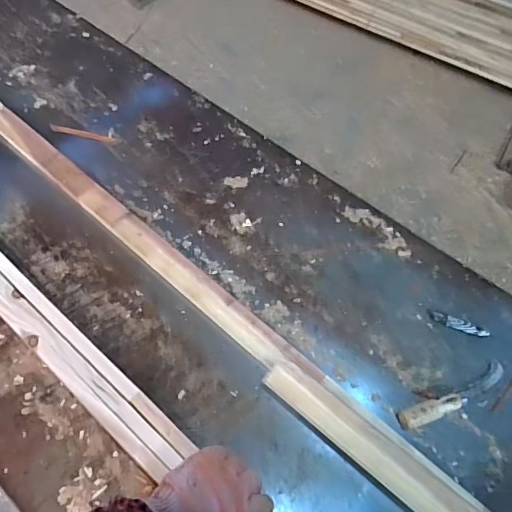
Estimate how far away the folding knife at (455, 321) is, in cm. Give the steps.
Edges: (427, 313), (490, 335)
Actual size across the line of sight ≈ 10.0 cm
Apparent size = sqrt((490 - 427)^2 + (335 - 313)^2) = 67 px
Focal length ≈ 450 px
Distance from the camera = focal length * actual size / apparent size = 450 * 10.0 / 67 = 67.2 cm
